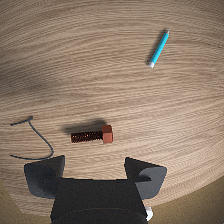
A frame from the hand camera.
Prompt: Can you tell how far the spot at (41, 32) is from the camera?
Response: Close to 7.6 inches.

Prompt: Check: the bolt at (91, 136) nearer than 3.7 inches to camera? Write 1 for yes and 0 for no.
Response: 0

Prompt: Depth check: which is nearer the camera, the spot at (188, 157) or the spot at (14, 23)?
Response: It looks like the spot at (14, 23) is nearer.

